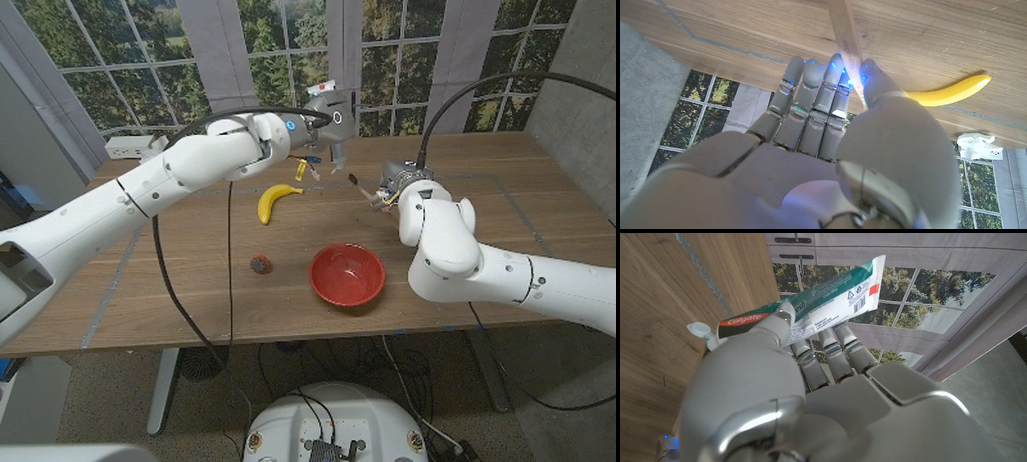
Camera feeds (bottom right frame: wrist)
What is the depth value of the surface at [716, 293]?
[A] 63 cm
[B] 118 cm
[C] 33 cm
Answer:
C
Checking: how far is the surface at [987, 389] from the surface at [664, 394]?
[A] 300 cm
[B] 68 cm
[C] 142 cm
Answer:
C
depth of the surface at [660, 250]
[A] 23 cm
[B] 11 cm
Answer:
A
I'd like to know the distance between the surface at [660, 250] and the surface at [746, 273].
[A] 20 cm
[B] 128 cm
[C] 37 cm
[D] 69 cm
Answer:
A
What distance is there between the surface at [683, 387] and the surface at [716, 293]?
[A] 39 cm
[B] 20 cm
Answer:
B
